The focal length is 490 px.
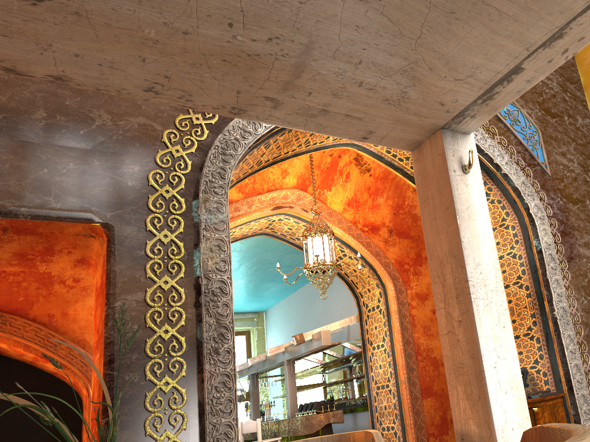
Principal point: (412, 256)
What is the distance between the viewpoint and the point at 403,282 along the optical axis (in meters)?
8.61

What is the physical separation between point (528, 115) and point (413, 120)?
4.86 metres

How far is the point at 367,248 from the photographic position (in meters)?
8.40

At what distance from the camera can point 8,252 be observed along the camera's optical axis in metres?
3.51

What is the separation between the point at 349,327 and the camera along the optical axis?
1069 centimetres

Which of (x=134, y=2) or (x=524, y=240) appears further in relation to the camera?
(x=524, y=240)

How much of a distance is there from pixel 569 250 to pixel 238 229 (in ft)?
16.0

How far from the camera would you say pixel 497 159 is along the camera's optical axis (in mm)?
5830

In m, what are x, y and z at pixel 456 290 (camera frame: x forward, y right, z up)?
(2.17, 0.19, -0.15)

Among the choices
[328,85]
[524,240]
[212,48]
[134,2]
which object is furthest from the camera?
[524,240]

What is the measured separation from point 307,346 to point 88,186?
19.3ft

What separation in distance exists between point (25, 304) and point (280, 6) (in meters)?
5.72

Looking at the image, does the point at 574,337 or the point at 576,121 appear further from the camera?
the point at 576,121

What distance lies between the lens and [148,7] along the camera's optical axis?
1.43 m

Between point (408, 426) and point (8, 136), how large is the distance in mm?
6348

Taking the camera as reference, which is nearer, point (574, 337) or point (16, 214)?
point (16, 214)

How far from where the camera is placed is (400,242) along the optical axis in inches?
350

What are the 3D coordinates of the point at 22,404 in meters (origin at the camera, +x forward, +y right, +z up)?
(1.16, -0.92, -0.35)

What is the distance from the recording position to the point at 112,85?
1.69 meters

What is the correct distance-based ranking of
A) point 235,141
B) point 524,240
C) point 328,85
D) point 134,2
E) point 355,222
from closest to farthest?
point 134,2, point 328,85, point 235,141, point 524,240, point 355,222

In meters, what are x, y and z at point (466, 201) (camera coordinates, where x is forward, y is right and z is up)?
(2.26, 0.24, 0.25)

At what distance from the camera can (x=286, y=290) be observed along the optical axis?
12.9 metres

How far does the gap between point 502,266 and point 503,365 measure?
4.30 m
